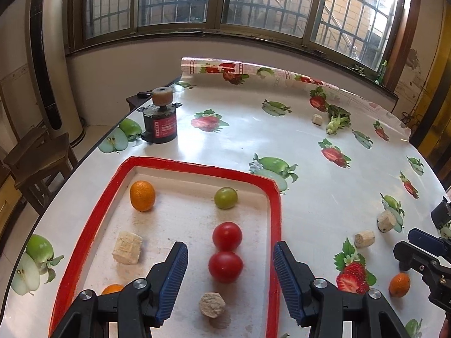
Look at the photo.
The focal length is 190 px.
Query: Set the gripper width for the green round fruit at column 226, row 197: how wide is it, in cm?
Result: 2.8 centimeters
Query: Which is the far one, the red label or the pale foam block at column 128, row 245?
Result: the red label
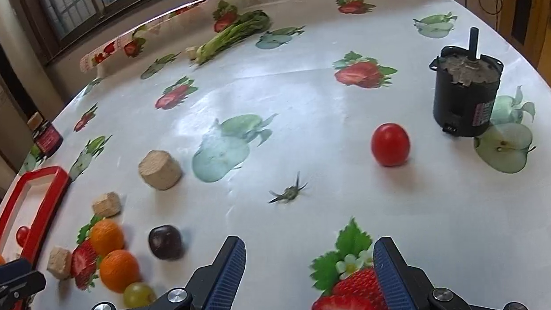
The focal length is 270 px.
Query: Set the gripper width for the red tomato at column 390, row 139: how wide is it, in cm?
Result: 2.9 centimeters
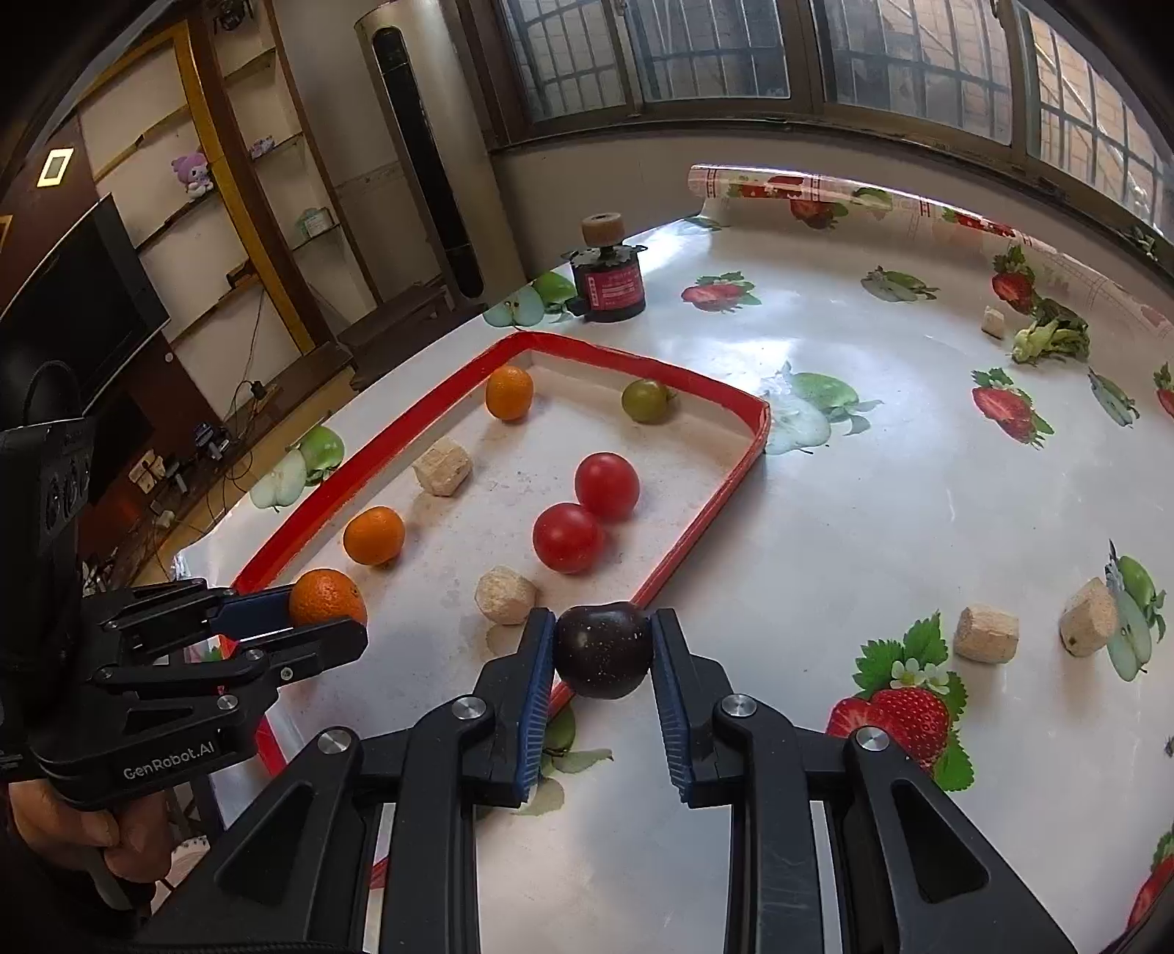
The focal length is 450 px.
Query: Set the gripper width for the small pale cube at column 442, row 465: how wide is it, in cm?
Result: 3.3 centimeters
